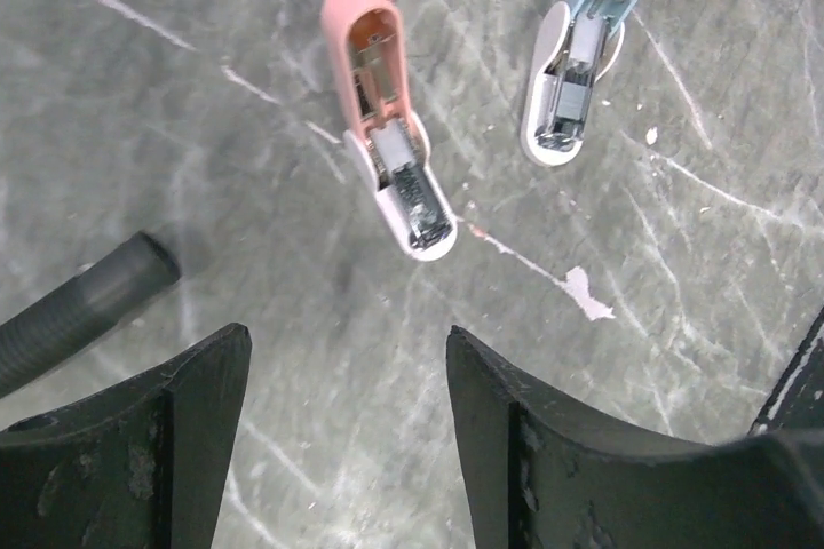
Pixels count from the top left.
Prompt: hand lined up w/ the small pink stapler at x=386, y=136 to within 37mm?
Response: yes

